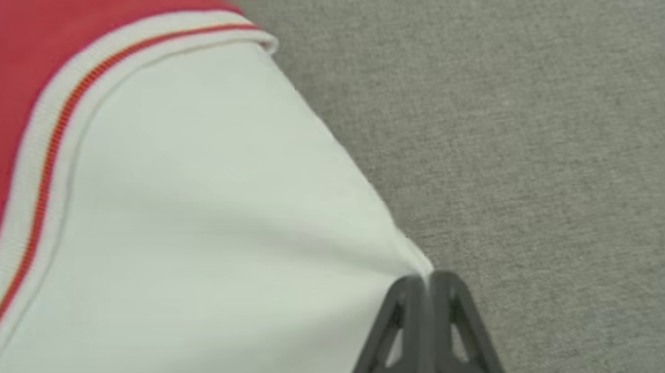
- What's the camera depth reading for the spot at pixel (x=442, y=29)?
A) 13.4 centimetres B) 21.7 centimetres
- B
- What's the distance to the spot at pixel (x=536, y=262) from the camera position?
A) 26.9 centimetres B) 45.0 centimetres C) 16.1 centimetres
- C
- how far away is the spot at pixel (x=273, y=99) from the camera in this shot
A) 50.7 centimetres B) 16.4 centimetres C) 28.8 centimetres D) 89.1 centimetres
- B
